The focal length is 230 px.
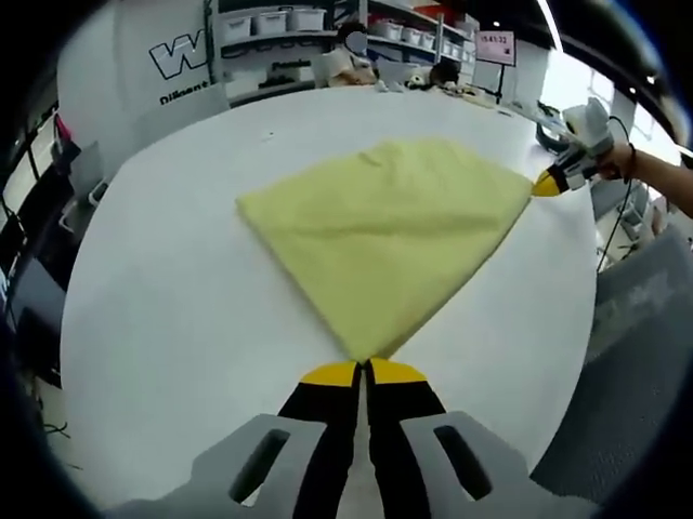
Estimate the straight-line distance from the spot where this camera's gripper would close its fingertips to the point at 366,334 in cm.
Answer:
1.7

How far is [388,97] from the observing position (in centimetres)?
70.8

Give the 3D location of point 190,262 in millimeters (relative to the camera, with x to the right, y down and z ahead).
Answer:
(-156, 3, 182)

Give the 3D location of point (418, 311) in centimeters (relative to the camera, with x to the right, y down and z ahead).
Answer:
(4.5, 3.5, 14.7)

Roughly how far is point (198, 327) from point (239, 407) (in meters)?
0.070

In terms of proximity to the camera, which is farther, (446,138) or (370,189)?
(446,138)

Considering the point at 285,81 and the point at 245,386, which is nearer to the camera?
the point at 245,386

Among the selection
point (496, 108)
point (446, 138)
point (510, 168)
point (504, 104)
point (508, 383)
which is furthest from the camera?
point (504, 104)

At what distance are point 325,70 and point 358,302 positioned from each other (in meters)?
1.973

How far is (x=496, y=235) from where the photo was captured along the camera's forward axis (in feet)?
0.660

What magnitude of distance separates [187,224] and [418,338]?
267 mm

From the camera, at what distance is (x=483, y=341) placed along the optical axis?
0.137 meters

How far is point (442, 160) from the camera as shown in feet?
0.990

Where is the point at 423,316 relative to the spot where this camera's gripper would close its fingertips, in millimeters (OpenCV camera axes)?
(51, -12, 23)

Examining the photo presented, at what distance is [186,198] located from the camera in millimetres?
256

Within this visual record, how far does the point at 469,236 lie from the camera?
193 millimetres

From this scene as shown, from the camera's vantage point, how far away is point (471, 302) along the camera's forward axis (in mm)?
158

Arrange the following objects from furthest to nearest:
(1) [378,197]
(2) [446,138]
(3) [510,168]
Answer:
(2) [446,138] > (3) [510,168] > (1) [378,197]

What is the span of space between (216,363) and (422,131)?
515 millimetres

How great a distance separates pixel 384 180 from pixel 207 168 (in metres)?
0.302

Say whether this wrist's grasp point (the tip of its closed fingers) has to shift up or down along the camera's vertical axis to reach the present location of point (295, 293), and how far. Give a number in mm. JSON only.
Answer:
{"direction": "up", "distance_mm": 25}

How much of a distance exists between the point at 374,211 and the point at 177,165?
437mm

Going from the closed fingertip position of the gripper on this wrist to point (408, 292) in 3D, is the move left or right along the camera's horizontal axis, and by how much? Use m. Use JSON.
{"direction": "right", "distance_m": 0.042}

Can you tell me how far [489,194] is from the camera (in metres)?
0.247

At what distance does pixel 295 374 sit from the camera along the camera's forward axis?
0.413 feet

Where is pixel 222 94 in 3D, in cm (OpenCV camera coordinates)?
(-59.7, -76.1, 72.7)

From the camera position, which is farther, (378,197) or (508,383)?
(378,197)
